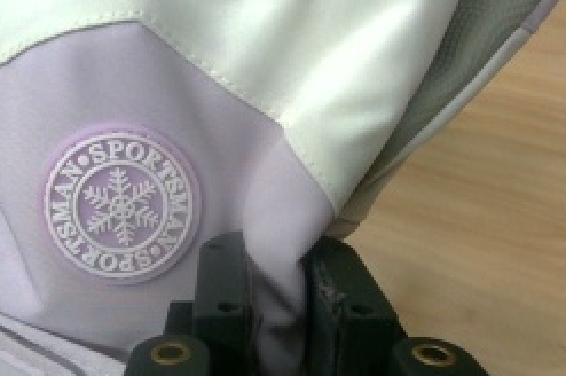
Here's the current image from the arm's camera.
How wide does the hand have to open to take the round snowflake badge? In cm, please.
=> 2.8cm
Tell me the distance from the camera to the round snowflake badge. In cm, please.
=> 8.9cm
